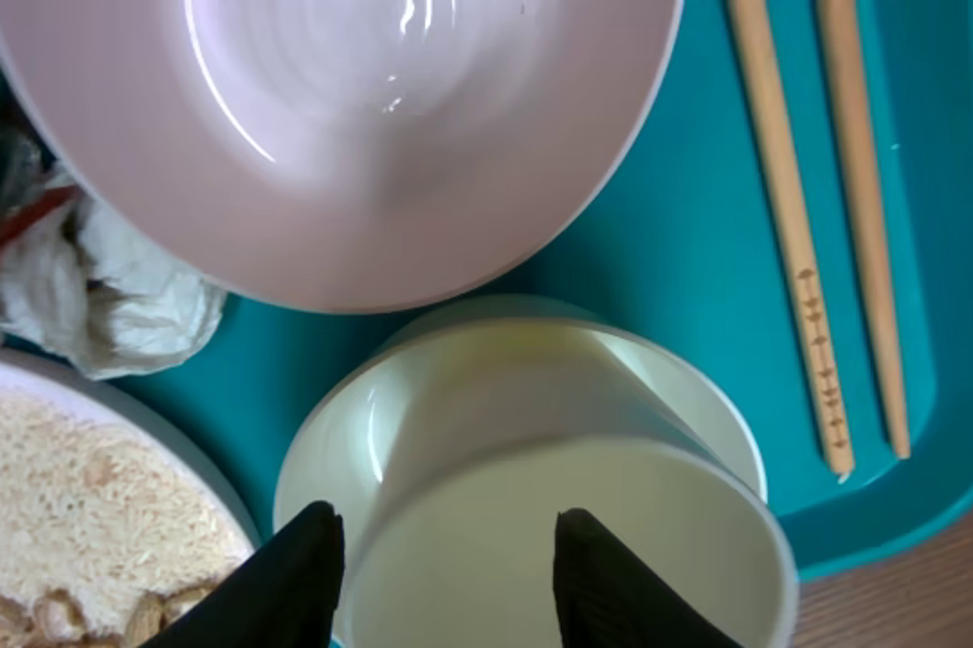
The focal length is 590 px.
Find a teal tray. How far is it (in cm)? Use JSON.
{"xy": [963, 215], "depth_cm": 14.7}
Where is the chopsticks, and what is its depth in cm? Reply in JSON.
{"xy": [795, 234], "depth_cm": 15.8}
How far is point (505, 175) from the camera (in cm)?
12.9
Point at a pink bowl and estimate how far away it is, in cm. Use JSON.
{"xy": [339, 125], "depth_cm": 14.7}
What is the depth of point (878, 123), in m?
0.15
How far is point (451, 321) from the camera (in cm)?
14.2
